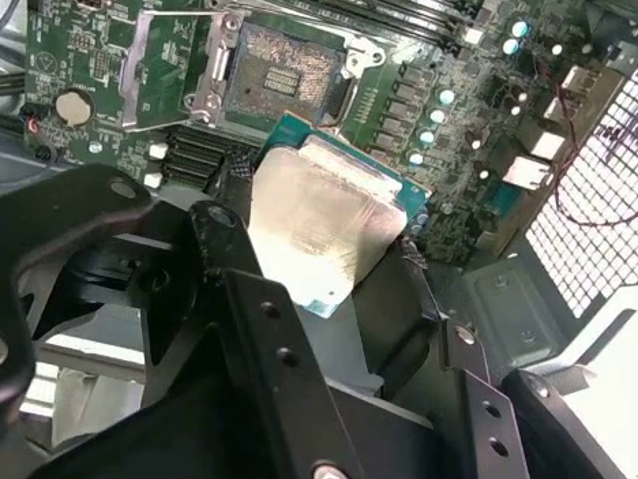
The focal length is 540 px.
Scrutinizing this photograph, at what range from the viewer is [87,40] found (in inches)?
11.55

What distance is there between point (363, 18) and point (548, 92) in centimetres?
11.3

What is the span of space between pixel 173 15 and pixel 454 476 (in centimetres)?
26.6

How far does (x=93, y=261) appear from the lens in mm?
97

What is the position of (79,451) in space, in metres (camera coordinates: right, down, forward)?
(-0.027, 0.024, 0.059)

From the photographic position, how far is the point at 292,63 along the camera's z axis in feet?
0.99

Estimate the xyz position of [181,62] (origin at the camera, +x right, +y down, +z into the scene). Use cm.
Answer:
(-7.8, -10.0, 30.3)

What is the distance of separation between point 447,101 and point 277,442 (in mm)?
282

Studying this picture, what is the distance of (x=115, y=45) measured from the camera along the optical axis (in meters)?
0.30

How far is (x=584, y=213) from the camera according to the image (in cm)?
28.8

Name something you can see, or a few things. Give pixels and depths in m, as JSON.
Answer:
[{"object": "cpu cover", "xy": [166, 64], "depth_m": 0.303}]

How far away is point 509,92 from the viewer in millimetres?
320

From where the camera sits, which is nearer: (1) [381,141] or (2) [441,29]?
(2) [441,29]

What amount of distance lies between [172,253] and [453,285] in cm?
26.8

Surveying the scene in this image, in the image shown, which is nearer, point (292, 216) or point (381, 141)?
point (292, 216)

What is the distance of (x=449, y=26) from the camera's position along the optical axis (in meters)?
0.29

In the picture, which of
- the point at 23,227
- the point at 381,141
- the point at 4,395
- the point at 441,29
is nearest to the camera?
the point at 4,395

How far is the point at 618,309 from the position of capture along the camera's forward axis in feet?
0.79
